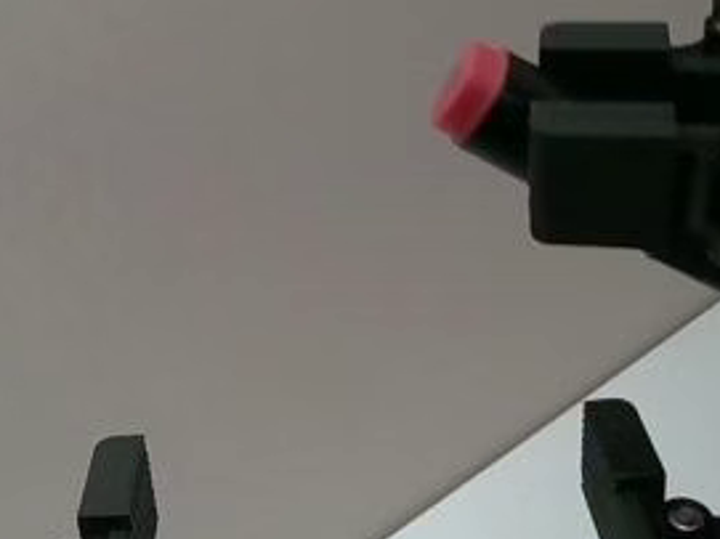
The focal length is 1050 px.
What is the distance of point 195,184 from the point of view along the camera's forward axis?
339 mm

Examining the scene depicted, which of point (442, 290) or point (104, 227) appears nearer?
point (104, 227)

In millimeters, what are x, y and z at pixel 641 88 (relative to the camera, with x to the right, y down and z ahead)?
(40, -26, 148)

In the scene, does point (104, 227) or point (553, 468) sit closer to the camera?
point (104, 227)

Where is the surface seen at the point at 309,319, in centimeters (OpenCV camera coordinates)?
(-1.8, 1.7, 37.6)

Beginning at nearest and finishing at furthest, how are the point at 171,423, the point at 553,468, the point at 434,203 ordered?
the point at 171,423, the point at 434,203, the point at 553,468

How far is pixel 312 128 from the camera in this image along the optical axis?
358 mm

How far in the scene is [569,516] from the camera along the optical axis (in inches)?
15.90

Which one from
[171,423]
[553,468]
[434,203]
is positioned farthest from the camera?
[553,468]

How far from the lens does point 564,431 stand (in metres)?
0.44

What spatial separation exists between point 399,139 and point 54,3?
5.29 inches

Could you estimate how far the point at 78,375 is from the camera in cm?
33.4

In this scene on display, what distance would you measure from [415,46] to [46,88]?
135 millimetres

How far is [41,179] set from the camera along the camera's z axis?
31.2 centimetres

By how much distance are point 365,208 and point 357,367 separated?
0.06m

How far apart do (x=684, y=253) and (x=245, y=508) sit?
0.27 metres

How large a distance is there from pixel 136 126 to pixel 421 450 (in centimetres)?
17.4

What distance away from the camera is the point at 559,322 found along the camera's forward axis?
1.451 ft

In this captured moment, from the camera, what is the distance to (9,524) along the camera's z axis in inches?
13.14

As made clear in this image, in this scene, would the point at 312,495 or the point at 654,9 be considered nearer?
the point at 312,495

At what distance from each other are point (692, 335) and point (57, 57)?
1.004 feet

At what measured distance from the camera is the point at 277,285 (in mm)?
366

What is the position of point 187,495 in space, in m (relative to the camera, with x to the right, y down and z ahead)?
(-0.058, 0.075, 0.366)
